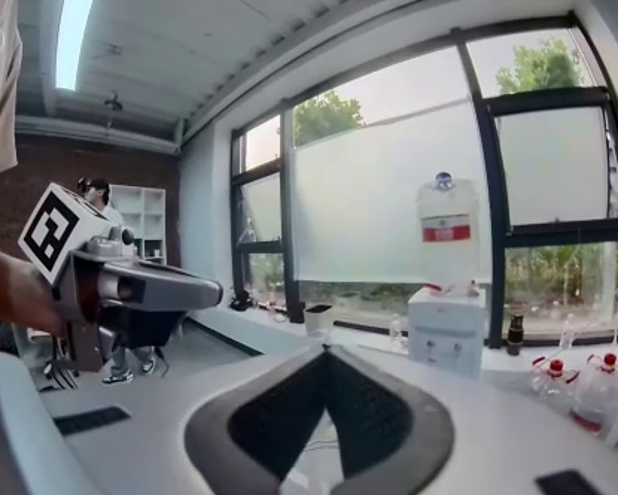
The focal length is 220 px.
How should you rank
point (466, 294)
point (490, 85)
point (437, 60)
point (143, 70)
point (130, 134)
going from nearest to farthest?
point (466, 294), point (490, 85), point (437, 60), point (143, 70), point (130, 134)

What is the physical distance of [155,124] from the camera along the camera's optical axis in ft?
9.098

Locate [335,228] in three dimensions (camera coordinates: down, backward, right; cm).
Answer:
(-15.8, -189.2, 22.7)

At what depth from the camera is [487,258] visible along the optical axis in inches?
46.33

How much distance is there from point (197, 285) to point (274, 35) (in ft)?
7.745

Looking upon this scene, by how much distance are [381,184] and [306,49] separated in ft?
4.407

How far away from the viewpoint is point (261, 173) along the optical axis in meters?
2.397

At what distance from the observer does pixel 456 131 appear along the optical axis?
48.42 inches

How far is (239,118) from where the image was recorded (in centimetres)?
244.5

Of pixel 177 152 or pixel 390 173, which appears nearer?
pixel 390 173

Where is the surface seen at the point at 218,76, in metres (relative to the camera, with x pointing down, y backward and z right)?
(-1.851, -2.022, -1.040)

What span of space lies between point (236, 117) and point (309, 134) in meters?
1.060

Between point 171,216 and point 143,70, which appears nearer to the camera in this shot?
point 143,70

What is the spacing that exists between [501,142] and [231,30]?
2303mm

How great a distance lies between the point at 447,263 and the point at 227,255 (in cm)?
241.4

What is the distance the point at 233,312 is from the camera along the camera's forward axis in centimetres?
238.4

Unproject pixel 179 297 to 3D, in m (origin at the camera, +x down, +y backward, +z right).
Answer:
(0.043, -0.179, -0.111)

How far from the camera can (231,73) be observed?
200.8 cm

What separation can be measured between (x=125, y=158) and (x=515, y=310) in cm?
446.9

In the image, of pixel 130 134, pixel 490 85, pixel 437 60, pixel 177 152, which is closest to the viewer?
pixel 490 85

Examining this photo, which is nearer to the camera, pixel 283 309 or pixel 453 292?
pixel 453 292

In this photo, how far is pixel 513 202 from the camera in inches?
41.09

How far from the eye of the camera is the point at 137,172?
8.862ft
